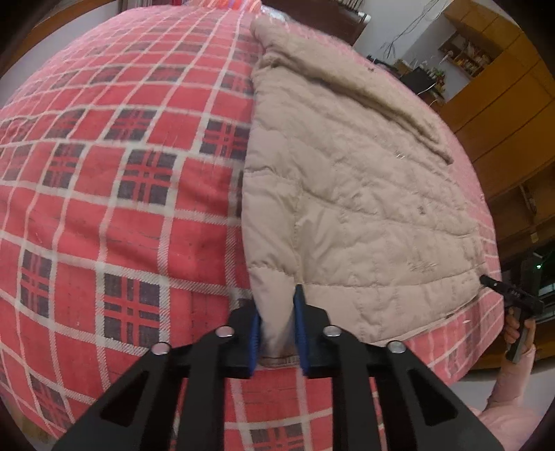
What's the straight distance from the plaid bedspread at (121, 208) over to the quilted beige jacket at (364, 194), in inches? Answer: About 8.1 inches
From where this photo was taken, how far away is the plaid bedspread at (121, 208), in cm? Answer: About 11.8 centimeters
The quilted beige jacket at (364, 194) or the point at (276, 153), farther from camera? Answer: The quilted beige jacket at (364, 194)
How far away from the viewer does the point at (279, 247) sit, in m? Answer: About 0.122 meters
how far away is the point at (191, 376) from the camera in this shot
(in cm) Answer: About 5.2 centimeters
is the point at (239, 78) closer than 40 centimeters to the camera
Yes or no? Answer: Yes
